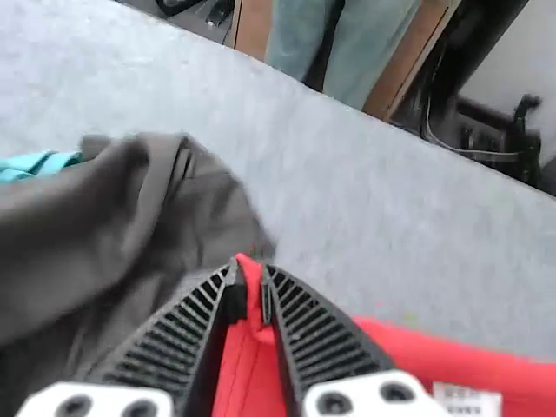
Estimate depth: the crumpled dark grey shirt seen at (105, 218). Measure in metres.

0.246 m

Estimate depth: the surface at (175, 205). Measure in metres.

0.284 m

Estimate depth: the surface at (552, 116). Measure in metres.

1.386 m

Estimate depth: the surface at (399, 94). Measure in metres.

1.053 m

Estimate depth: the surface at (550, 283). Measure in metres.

0.369 m

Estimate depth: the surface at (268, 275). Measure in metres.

0.127 m

